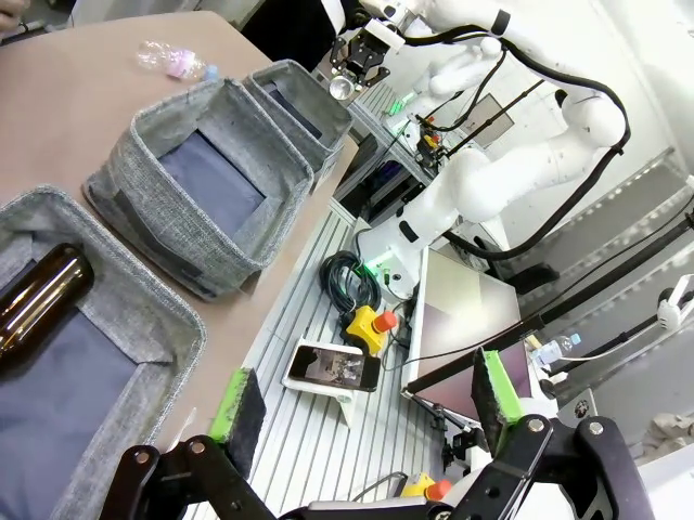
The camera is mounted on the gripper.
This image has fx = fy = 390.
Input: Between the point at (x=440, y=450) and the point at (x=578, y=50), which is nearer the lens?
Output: The point at (x=440, y=450), by the look of it.
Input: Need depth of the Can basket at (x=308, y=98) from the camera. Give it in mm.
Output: Looks like 904 mm.
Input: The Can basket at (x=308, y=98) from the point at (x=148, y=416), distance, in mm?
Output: They're about 814 mm apart.
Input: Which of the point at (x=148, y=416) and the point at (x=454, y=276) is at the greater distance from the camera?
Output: The point at (x=454, y=276) is further away.
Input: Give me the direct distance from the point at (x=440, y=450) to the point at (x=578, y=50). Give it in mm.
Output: Close to 3313 mm.
